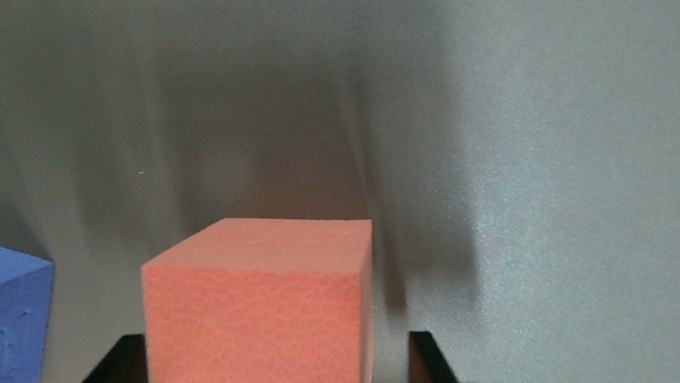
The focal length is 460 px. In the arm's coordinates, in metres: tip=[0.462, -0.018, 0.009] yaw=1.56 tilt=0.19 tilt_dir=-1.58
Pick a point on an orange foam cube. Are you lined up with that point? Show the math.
Orange foam cube: at (260, 343)
Going straight down, the gripper lands at: (278, 340)
Offset right in the image: about 0.006 m (measured parallel to the ground, though from here the point appears left of the landing spot)
Offset up in the image: about 0.020 m
Image right, in the arm's axes = (cos(yaw), sin(yaw)) = (cos(1.56), sin(1.56)) = (0.011, 1.000)
Image up, in the arm's axes = (-sin(yaw), cos(yaw)) = (-1.000, 0.011)
Move = offset right * image right + offset up * image up = 0.006 * (0.011, 1.000) + 0.020 * (-1.000, 0.011) = (-0.020, 0.006) m
Goal = tip + move = (0.462, -0.018) + (-0.020, 0.006) = (0.442, -0.012) m
Length of the move = sqrt((-0.020)^2 + 0.006^2) = 0.021 m
Lined up (within 0.02 m)? 0.021 >= 0.02, so no
